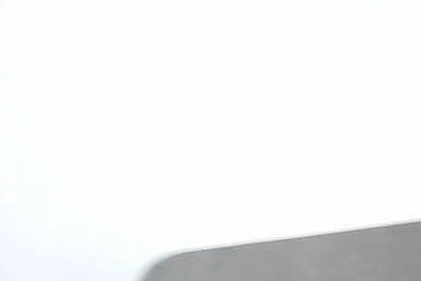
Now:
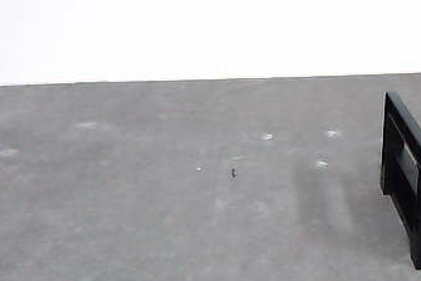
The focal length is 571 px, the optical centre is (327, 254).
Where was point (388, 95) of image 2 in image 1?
out of view
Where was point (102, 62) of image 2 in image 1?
[255, 228]
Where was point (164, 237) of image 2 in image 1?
out of view
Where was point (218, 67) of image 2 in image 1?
[346, 222]
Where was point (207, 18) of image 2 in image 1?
[335, 188]
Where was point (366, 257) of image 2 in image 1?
out of view
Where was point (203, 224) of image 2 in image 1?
out of view
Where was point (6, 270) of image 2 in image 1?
out of view
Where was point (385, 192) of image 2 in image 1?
out of view
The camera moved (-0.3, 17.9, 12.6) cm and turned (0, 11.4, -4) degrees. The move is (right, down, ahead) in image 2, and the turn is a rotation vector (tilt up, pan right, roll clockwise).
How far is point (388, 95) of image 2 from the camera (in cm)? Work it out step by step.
Match in image 1: out of view, so can't triangulate
Estimated depth ≈ 42.1 cm
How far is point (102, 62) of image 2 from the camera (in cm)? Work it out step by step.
Match in image 1: (255, 228)
Lens distortion: small
Corrected for the turn = (255, 228) rotated by (0, -11.4, 4) degrees = (137, 218)
Shift in y = 218 − 62 = 156 px
Pixels from centre = 218 − 254 = -36 px
Depth = (focal length × move down − pixels from centre × move ahead) / shift = (571 × 17.9 − (-36) × 12.6) / 156 = (10220.9 − (-453.6)) / 156 = 10674.5 / 156 = 68.4 cm
